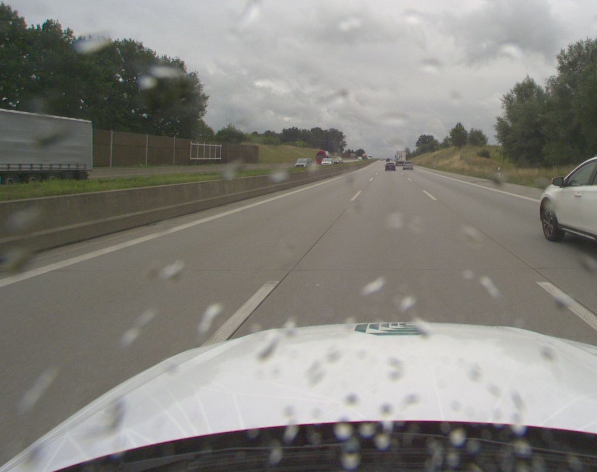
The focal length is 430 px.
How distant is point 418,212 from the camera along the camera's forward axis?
12818mm

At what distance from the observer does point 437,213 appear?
12.2m

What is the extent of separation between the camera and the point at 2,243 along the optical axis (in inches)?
331

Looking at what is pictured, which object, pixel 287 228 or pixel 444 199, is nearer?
pixel 287 228

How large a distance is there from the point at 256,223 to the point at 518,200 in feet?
34.1

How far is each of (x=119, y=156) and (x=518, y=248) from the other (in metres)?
44.5

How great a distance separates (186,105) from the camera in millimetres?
58907

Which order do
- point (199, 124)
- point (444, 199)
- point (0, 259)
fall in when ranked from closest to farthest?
point (0, 259)
point (444, 199)
point (199, 124)

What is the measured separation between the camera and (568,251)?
6654 mm

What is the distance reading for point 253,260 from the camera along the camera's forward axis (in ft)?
23.9

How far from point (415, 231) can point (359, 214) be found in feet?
11.5

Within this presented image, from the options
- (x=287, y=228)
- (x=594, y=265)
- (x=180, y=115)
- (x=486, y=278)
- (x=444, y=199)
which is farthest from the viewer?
(x=180, y=115)

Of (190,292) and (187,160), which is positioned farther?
(187,160)

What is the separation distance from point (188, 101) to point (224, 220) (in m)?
56.3

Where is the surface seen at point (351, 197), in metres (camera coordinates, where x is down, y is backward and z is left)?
(-1.73, -19.34, -2.47)

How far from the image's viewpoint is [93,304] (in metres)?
5.49

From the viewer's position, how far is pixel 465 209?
43.8ft

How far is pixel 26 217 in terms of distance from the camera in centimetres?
894

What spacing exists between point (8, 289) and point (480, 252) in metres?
6.59

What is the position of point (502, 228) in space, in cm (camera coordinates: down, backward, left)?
(-12, -929, -470)

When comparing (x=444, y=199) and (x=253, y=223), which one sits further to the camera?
(x=444, y=199)

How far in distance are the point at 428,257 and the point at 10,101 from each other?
4327 cm

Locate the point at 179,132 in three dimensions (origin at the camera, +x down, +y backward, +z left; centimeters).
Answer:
(-1593, -6872, 1759)
